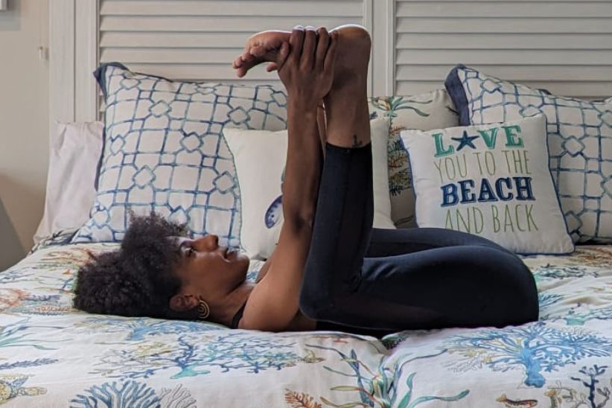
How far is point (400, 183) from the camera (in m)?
2.465
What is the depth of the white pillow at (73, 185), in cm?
254.5
